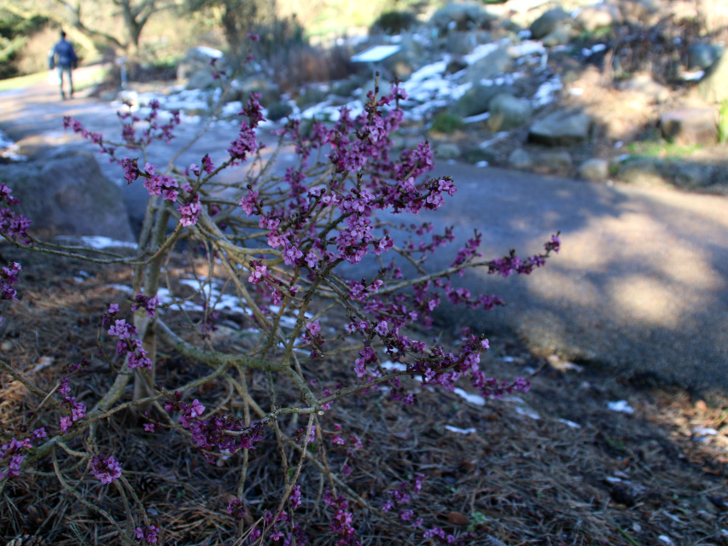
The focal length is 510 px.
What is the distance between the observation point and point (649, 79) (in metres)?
9.18

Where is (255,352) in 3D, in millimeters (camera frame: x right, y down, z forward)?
(-382, 281, 1805)

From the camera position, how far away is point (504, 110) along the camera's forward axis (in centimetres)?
924

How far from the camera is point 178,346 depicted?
82.9 inches

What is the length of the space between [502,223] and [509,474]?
378 centimetres

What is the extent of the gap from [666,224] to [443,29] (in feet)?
48.5

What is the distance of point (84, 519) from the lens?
174 cm

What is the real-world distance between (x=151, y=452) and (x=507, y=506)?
4.82ft

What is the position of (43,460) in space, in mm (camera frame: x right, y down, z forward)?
(-1195, 698, 1910)

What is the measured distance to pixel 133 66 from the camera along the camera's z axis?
21526mm

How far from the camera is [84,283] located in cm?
326

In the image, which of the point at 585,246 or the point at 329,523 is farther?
the point at 585,246

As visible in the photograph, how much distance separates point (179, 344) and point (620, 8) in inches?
586

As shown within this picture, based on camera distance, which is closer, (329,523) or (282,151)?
(329,523)

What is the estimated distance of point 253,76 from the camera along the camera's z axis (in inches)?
657

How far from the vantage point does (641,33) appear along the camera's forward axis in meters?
10.3

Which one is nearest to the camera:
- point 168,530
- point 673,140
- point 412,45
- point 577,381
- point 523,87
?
point 168,530

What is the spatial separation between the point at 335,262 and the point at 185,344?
1.15 meters

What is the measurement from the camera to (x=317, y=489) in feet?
6.73

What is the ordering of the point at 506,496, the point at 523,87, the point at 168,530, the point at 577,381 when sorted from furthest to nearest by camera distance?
the point at 523,87, the point at 577,381, the point at 506,496, the point at 168,530

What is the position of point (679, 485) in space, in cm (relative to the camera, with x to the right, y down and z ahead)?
(148, 100, 239)

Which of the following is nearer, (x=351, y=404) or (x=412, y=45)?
(x=351, y=404)

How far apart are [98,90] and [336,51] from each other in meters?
9.56
